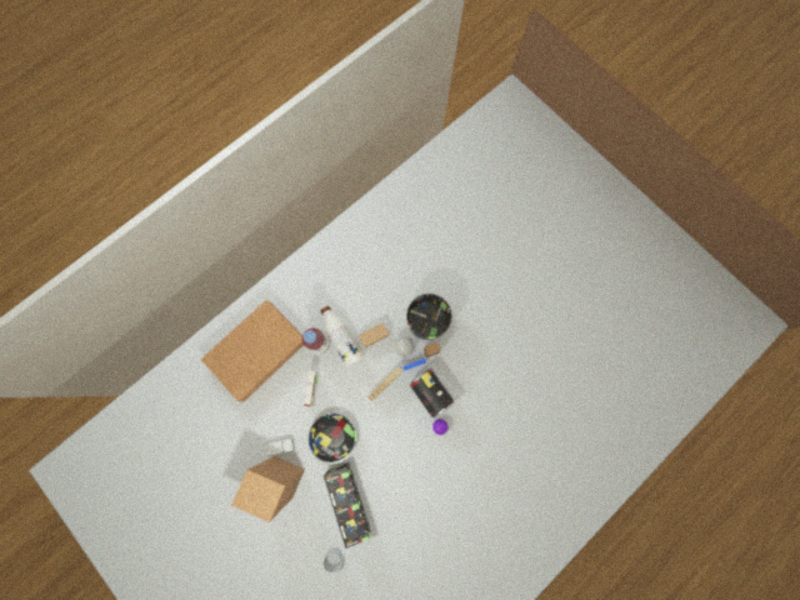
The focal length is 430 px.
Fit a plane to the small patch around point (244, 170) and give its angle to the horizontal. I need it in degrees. 90°
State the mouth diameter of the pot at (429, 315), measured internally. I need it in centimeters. 11.6 centimetres
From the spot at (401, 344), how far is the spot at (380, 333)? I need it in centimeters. 6.9 centimetres
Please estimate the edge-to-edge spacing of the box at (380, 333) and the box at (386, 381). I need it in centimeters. 8.9 centimetres
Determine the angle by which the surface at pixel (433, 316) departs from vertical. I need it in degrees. 90°
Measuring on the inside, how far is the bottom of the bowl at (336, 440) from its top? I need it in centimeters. 3.4 centimetres
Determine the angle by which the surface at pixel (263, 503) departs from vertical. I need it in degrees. 90°
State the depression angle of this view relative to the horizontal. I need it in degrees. 78°
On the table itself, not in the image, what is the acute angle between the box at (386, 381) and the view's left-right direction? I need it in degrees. 44°
